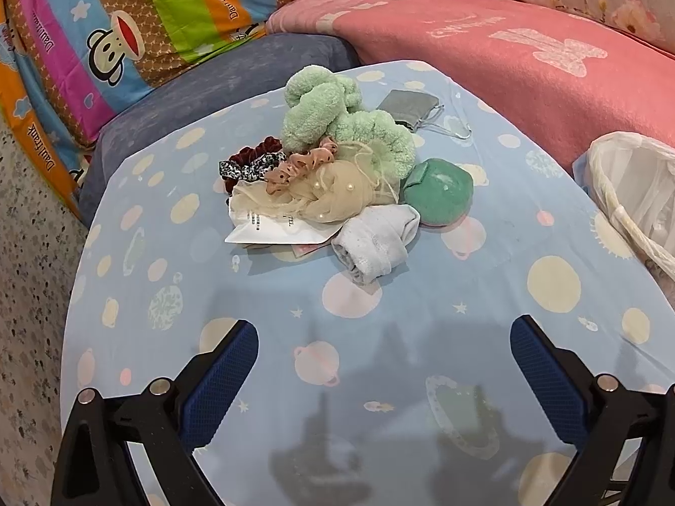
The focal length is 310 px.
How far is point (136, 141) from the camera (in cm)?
50.1
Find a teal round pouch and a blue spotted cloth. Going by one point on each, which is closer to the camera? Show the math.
Teal round pouch: pixel (437, 187), depth: about 26.7 cm
Blue spotted cloth: pixel (385, 422), depth: about 18.3 cm
Compare the depths: 18.3 < 26.7
Closer: blue spotted cloth
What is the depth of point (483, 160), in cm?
33.6
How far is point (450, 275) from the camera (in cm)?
25.0
